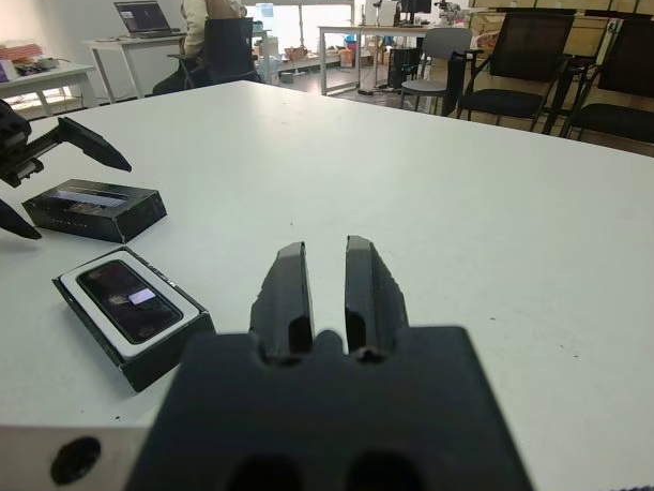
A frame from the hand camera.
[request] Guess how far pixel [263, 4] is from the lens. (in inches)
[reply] around 152.4in
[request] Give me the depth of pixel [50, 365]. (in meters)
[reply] around 0.182m
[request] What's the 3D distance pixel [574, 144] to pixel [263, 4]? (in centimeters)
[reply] around 446.2cm
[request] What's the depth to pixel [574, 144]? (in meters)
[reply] around 0.482m
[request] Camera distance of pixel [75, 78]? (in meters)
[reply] around 1.369m
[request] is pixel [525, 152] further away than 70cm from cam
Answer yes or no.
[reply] no
